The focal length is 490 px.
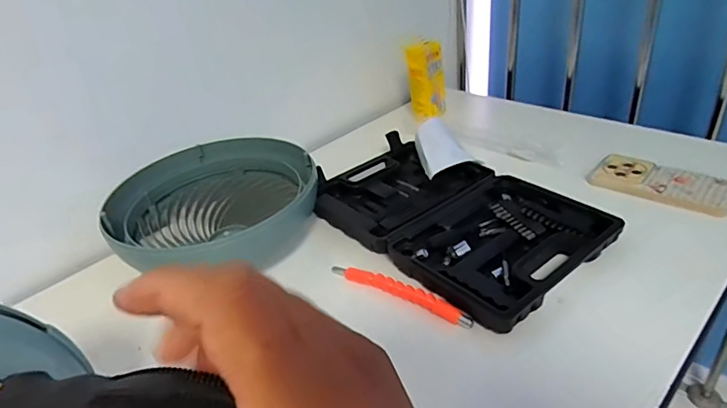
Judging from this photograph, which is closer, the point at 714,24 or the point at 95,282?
the point at 95,282

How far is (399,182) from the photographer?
2.308 ft

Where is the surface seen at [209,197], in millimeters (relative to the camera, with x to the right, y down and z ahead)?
(-219, -9, 699)

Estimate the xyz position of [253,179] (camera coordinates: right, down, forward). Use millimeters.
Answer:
(-158, -35, 703)

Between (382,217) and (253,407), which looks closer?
(253,407)

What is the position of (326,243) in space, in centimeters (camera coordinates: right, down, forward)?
(-4.8, 5.2, 64.7)

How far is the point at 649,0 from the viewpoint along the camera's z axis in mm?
812

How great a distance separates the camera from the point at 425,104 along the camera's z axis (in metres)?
0.897

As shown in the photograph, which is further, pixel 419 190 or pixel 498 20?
pixel 498 20

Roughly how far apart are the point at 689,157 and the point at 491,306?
0.530 meters

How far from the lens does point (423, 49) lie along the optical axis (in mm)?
854

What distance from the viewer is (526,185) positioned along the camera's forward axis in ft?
2.087

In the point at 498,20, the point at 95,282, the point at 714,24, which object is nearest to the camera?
the point at 95,282

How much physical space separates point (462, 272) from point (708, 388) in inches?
36.94

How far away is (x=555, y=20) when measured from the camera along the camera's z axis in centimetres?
98.2

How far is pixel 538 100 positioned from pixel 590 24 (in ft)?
0.627

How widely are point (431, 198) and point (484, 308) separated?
0.731 feet

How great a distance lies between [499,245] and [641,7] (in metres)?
0.577

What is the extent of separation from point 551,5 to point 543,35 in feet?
0.212

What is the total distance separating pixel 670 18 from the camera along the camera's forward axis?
889 millimetres

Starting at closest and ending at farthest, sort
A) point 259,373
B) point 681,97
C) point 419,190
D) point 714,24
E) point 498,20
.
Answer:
point 259,373 → point 419,190 → point 714,24 → point 681,97 → point 498,20

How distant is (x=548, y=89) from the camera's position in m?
1.074

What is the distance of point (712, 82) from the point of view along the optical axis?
0.828 m
